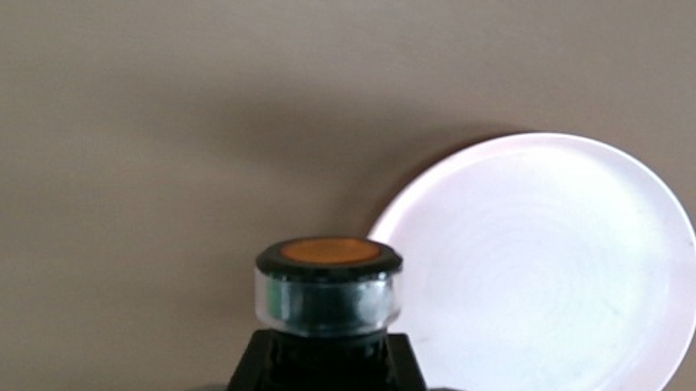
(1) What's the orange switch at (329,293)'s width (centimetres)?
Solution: Best guess: 3.4 centimetres.
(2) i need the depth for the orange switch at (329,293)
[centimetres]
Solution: The orange switch at (329,293) sits about 12.7 centimetres away.
